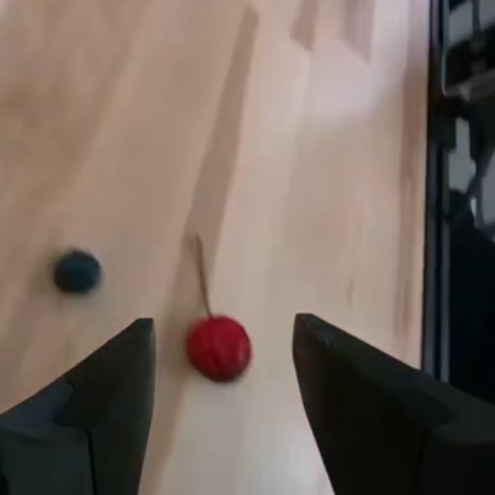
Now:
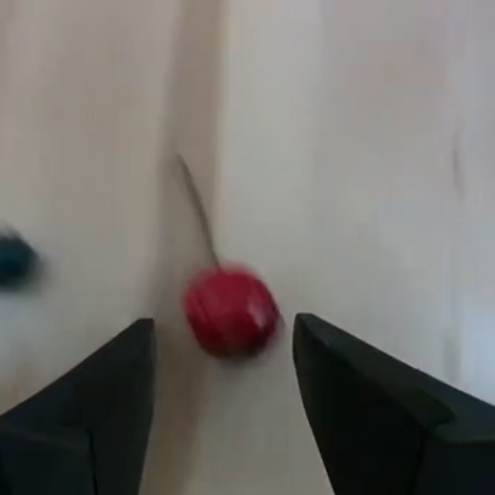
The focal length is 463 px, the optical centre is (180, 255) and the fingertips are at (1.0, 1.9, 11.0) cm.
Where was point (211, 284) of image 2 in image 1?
[206, 326]
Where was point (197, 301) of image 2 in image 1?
[194, 336]
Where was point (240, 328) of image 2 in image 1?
[229, 359]
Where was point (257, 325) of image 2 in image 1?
[238, 357]
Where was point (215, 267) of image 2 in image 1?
[209, 316]
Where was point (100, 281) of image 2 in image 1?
[133, 307]
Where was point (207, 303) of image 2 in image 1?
[202, 337]
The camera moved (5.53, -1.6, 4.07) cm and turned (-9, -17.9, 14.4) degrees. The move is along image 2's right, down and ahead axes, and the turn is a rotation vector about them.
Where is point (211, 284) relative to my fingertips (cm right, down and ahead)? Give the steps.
In image 1: (206, 326)
Lens distortion: small
Without the rotation = (206, 326) rotated by (9, 17.9, -14.4) degrees = (365, 227)
Disparity in x = 365 − 211 = 154 px
Pixels from centre = 365 − 180 = 185 px
Depth = (focal length × move right − pixels from centre × move ahead) ÷ disparity = (463 × 5.53 − 185 × 4.07) ÷ 154 = (2560.39 − 752.95) ÷ 154 = 1807.44 ÷ 154 = 11.7 cm
Right of the camera = (x − centre x) × depth ÷ focal length = (211 − 180) × 11.7 ÷ 463 = 0.8 cm
Down from the camera = (y − centre y) × depth ÷ focal length = (284 − 255) × 11.7 ÷ 463 = 0.7 cm
Offset = (right, down, depth) − fingertips = (0.8, 0.7, 11.7) − (1.0, 1.9, 11.0) = (-0.2, -1.2, 0.7) cm
Would closing now pinch that exact spot? maybe
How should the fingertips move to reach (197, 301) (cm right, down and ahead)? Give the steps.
In image 1: (194, 336)
Lens distortion: small
Without the rotation = (194, 336) rotated by (9, 17.9, -14.4) degrees = (355, 240)
Disparity in x = 355 − 197 = 158 px
Pixels from centre = 355 − 180 = 175 px
Depth = (focal length × move right − pixels from centre × move ahead) ÷ disparity = (463 × 5.53 − 175 × 4.07) ÷ 158 = (2560.39 − 712.25) ÷ 158 = 1848.14 ÷ 158 = 11.7 cm
Right of the camera = (x − centre x) × depth ÷ focal length = (197 − 180) × 11.7 ÷ 463 = 0.4 cm
Down from the camera = (y − centre y) × depth ÷ focal length = (301 − 255) × 11.7 ÷ 463 = 1.2 cm
Offset = (right, down, depth) − fingertips = (0.4, 1.2, 11.7) − (1.0, 1.9, 11.0) = (-0.6, -0.7, 0.7) cm
Would closing now pinch that exact spot? maybe
